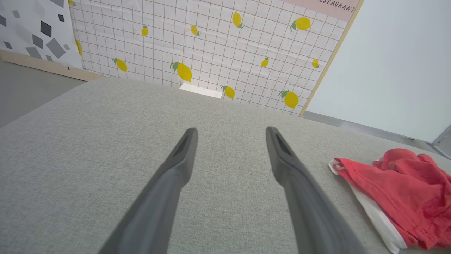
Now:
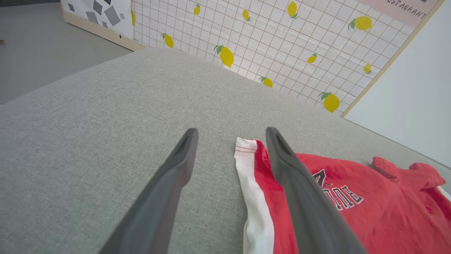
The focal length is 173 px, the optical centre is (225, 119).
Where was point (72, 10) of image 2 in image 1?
[10, 47]
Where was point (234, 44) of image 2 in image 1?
[189, 59]
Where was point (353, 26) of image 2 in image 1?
[294, 28]
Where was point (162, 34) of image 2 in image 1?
[114, 59]
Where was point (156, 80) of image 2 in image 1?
[95, 117]
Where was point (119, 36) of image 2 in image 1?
[67, 67]
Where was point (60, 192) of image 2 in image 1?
out of view
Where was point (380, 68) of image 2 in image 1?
[326, 62]
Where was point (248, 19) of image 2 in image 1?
[198, 33]
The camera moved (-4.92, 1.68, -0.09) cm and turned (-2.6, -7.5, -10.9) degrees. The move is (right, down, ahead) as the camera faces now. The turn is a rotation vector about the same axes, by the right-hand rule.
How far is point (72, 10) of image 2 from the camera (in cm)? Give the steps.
Same point in image 1: (10, 47)
Lens distortion: too large to triangulate
Depth ≈ 104.1 cm
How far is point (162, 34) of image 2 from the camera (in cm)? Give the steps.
Same point in image 1: (114, 59)
Lens distortion: small
Without the rotation = (114, 59) rotated by (2.6, 7.5, 10.9) degrees = (155, 37)
Shift in x = 155 − 162 = -7 px, too small to triangulate
Depth ≈ 95.4 cm
